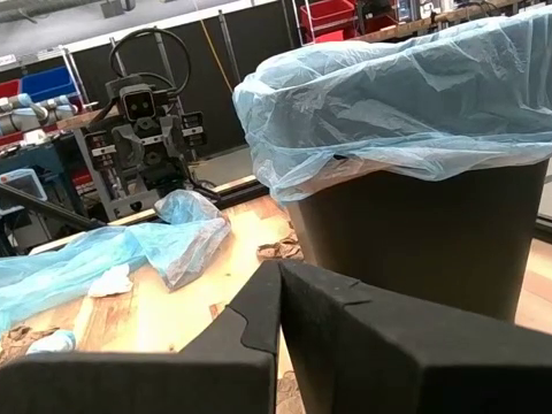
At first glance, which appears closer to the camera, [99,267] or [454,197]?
[454,197]

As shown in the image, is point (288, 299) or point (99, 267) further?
point (99, 267)

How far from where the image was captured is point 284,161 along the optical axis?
22.4cm

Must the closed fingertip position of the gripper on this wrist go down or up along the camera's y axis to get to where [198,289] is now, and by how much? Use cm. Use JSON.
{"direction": "down", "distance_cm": 9.2}

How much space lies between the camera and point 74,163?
8.259 feet

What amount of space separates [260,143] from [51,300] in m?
0.47

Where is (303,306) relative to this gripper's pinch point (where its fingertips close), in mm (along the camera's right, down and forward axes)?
(5, 2, -28)

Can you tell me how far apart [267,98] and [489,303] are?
0.22 m

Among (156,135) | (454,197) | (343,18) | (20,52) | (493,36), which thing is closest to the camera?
(493,36)

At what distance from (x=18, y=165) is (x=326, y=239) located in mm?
2693

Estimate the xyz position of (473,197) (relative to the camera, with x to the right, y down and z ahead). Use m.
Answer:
(0.119, -0.006, 0.238)

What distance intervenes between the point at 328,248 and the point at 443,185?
84 mm

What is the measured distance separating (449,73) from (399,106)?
30 mm

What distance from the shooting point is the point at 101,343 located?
0.43m

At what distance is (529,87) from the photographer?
21.4cm

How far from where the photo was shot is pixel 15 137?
8.034ft

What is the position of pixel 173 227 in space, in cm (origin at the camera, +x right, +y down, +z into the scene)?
(-16.8, 3.3, 59.4)

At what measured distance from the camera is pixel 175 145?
22.02 inches

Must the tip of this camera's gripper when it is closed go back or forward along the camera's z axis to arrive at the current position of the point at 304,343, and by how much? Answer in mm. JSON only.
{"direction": "back", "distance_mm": 29}

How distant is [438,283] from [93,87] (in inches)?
198.59

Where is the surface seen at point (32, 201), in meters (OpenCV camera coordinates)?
(-0.453, -0.010, 0.651)

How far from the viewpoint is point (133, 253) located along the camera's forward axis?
584 millimetres

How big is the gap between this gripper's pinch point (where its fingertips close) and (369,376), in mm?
60

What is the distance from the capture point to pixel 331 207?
0.813 feet

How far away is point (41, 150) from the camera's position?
230.6cm

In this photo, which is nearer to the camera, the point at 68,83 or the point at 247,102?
the point at 247,102

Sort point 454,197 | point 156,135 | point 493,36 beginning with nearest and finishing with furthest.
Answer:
1. point 493,36
2. point 454,197
3. point 156,135
